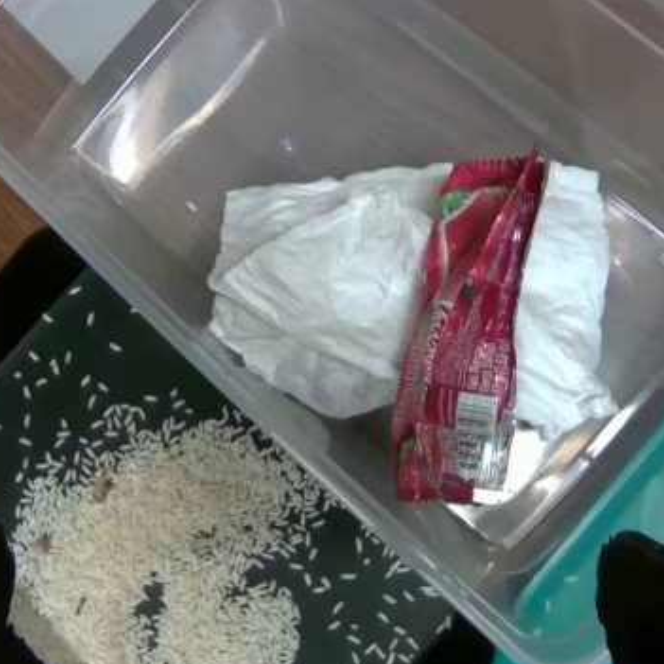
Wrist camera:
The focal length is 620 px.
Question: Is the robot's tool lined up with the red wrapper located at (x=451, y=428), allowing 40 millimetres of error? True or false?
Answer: false

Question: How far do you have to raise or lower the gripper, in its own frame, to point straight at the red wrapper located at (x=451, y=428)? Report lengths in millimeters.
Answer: down by 63 millimetres

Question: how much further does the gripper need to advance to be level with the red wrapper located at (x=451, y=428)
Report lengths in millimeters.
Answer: about 126 millimetres

